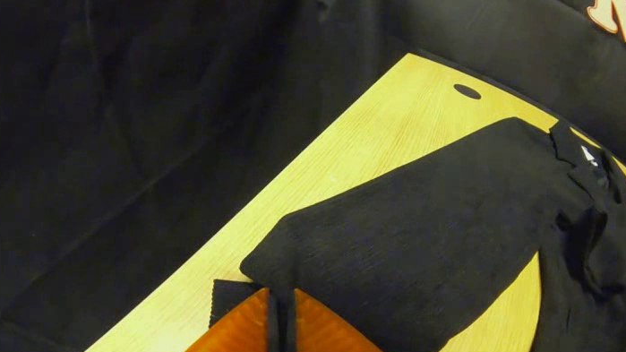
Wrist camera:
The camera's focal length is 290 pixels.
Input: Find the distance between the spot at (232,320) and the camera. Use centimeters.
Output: The spot at (232,320) is at a depth of 10 cm.
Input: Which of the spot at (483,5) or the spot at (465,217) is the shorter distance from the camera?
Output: In the depth comparison of the spot at (483,5) and the spot at (465,217), the closer one is the spot at (465,217).
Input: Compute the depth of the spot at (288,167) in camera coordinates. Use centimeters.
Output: The range from the camera to the spot at (288,167) is 22 cm.
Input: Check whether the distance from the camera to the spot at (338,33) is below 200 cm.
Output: yes
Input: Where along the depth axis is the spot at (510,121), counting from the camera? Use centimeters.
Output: From where the picture was taken, the spot at (510,121) is about 33 cm away.
